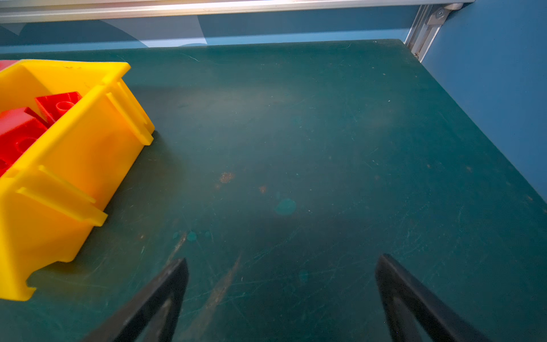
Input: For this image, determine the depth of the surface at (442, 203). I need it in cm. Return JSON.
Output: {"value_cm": 17.7}
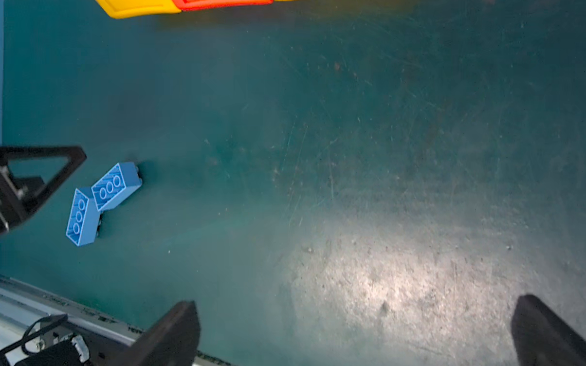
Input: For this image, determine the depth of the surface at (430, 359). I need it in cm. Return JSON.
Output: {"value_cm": 26.6}
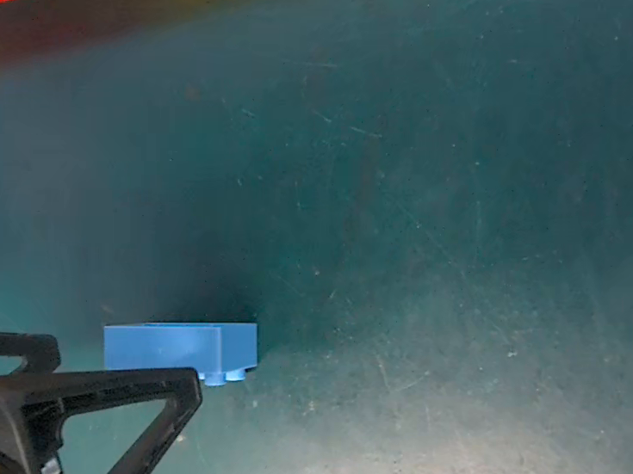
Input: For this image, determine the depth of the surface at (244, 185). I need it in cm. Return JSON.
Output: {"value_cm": 28.3}
